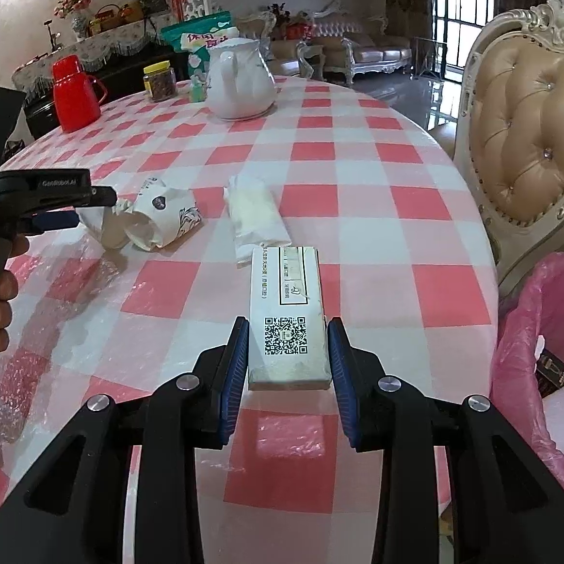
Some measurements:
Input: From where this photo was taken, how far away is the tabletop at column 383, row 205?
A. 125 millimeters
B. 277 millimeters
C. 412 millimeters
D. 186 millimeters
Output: B
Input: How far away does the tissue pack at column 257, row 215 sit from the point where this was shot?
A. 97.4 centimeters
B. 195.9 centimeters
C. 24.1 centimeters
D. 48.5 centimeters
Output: C
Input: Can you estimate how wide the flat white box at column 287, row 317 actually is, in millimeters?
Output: 31 millimeters
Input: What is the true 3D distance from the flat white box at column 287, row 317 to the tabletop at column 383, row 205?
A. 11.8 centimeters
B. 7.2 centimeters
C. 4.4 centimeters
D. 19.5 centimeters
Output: D
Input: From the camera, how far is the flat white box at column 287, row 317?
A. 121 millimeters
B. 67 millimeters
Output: A
